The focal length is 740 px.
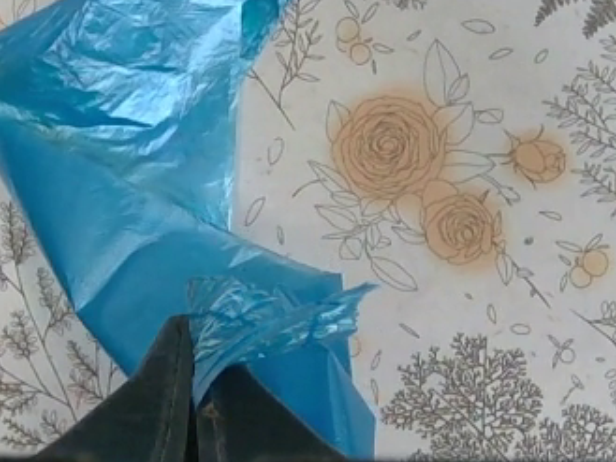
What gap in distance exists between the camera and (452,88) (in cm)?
29.2

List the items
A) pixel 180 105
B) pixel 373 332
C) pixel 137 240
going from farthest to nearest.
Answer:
pixel 373 332 → pixel 180 105 → pixel 137 240

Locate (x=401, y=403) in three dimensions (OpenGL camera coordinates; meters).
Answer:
(0.035, -0.066, -0.290)

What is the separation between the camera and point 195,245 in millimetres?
236

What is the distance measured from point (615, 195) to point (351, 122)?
0.339ft

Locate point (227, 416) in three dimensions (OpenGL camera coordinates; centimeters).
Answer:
(-1.0, -2.3, -9.2)

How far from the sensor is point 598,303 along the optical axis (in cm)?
29.5

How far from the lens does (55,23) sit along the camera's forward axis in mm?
264

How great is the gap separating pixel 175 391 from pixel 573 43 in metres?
0.247

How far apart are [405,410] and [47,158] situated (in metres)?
0.165

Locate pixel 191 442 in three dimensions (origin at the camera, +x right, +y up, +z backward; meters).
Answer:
(-0.014, -0.025, -0.086)

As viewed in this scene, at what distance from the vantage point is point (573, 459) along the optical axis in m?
0.294

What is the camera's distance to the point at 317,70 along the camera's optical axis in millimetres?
289

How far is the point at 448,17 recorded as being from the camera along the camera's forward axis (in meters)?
0.292

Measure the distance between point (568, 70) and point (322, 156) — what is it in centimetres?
9.8

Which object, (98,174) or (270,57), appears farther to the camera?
(270,57)

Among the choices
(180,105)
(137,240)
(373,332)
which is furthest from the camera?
(373,332)

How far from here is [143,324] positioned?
9.14 inches

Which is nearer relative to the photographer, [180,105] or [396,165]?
[180,105]

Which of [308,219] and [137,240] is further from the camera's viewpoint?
[308,219]

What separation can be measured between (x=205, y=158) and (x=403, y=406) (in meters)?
0.122

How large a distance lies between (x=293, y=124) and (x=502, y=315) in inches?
4.27

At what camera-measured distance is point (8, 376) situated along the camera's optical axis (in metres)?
0.279
